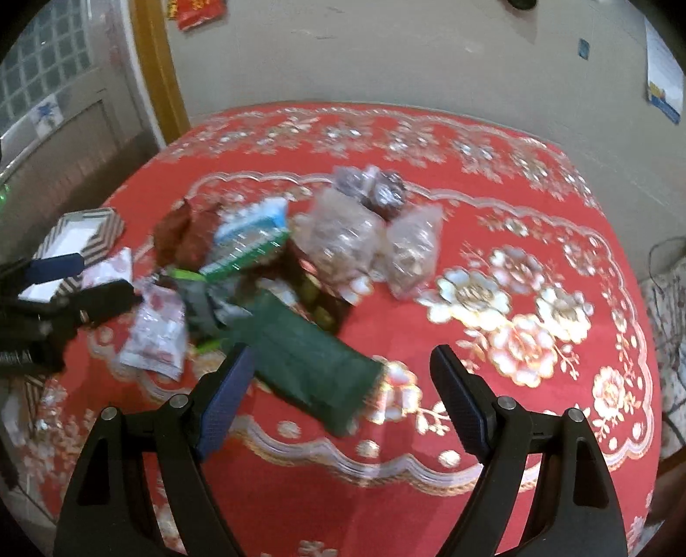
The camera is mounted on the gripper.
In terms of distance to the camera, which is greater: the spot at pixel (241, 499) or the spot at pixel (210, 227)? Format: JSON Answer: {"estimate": "spot at pixel (210, 227)"}
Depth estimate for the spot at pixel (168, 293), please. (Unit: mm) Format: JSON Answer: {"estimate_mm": 171}
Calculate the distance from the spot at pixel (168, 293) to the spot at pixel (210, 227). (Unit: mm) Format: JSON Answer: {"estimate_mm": 66}
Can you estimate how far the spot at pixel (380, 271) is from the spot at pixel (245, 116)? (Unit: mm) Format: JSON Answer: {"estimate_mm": 510}
